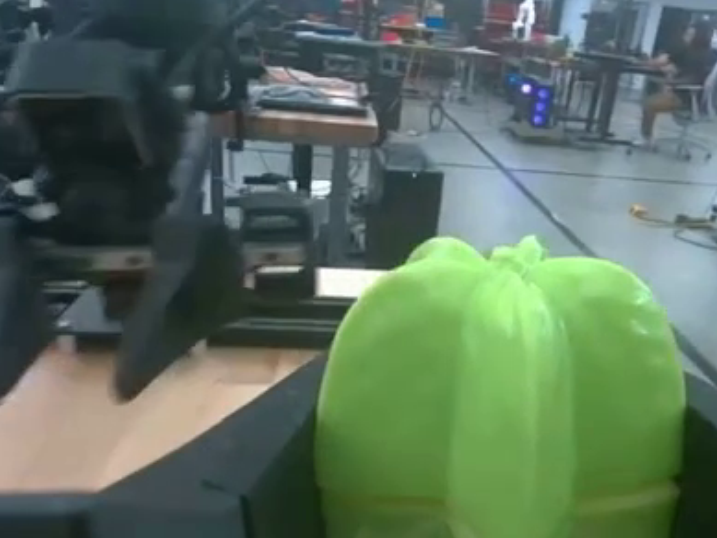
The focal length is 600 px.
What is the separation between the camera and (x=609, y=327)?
0.076m

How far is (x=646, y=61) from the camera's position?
15.755 ft

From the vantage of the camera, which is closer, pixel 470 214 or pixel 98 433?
pixel 98 433

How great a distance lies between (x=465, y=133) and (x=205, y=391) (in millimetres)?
5022

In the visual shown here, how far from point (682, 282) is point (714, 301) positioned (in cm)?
23.0

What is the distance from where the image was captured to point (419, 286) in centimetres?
8.1

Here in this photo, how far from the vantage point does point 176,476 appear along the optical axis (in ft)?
0.210

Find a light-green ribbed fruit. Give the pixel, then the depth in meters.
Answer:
(500,422), 0.071 meters

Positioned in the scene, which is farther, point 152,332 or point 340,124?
point 340,124

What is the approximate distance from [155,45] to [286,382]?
253 mm

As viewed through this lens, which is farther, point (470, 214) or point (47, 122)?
point (470, 214)

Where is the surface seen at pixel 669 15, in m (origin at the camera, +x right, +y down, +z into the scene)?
(2.524, -2.059, 4.635)

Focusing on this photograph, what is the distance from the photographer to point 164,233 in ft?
0.841

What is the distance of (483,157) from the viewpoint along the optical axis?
4900 mm

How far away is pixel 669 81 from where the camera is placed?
15.685 ft

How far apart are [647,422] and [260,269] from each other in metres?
0.226

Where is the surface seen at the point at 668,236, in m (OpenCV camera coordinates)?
(1.973, -0.209, 3.614)

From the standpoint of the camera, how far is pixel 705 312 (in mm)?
2644
